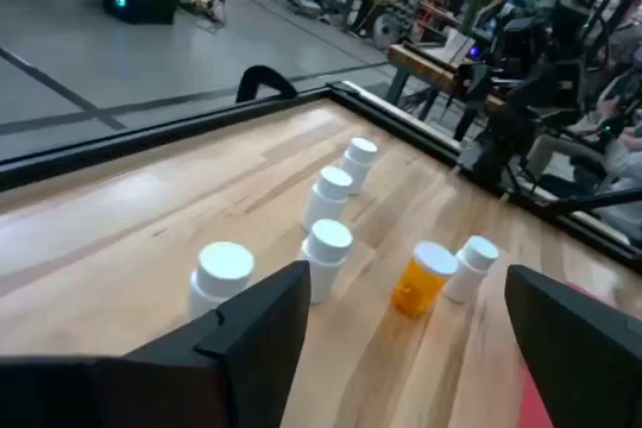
Counting pixel columns from the left edge, does the orange bottle at (x=433, y=263) come after the middle column? yes
From which side of the photo should a sideways-moving cover start so that the white bottle at (x=327, y=243) stays visible longer than the orange bottle at (x=433, y=263), left or right? right
